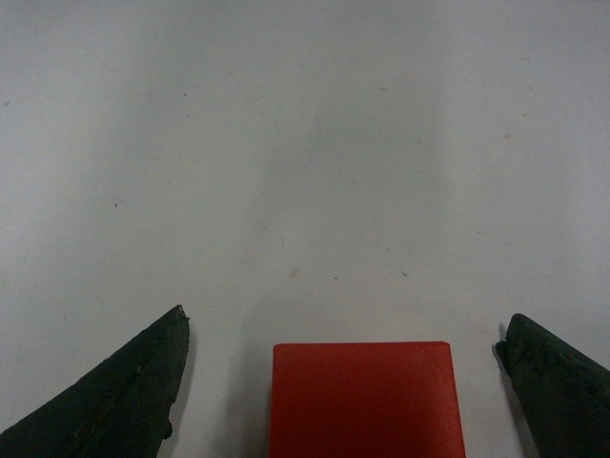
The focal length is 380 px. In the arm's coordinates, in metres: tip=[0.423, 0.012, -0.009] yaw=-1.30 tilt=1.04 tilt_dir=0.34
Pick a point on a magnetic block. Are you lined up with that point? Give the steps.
Magnetic block: pixel (364, 402)
Where the gripper would land if lowered vertically: (348, 333)
Error right in the image ~ 0.003 m
Error up in the image ~ -0.020 m
Image right, in the arm's axes = (cos(yaw), sin(yaw)) = (cos(-1.30), sin(-1.30)) = (0.267, -0.964)
Image up, in the arm's axes = (-sin(yaw), cos(yaw)) = (0.964, 0.267)
Move = error right * image right + error up * image up = 0.003 * (0.267, -0.964) + (-0.020) * (0.964, 0.267) = (-0.018, -0.008) m
Target = tip + move = (0.423, 0.012) + (-0.018, -0.008) = (0.405, 0.004) m
Distance to move = sqrt((-0.018)**2 + (-0.008)**2) = 0.01970 m
Lined up (within 0.02 m)? 0.01970 < 0.02, so yes
